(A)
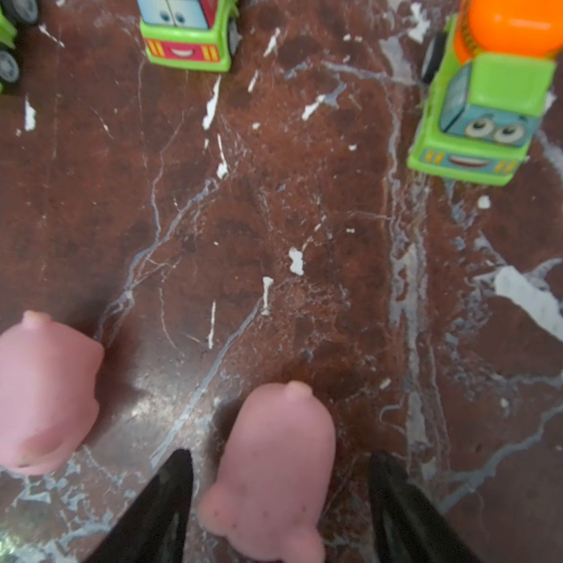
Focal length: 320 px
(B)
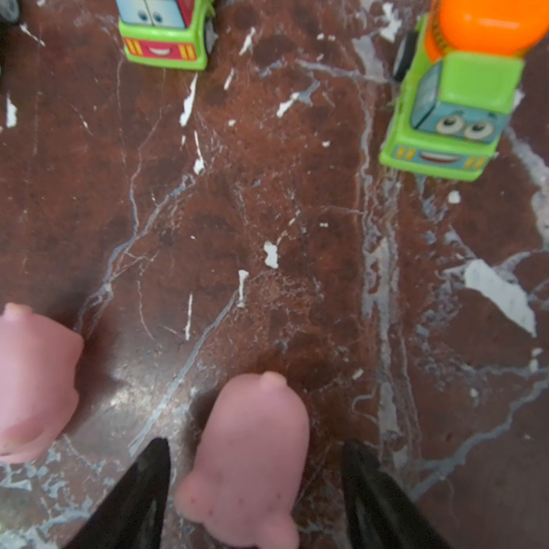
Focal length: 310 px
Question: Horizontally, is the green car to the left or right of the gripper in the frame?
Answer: right

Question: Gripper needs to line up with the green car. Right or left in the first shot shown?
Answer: right

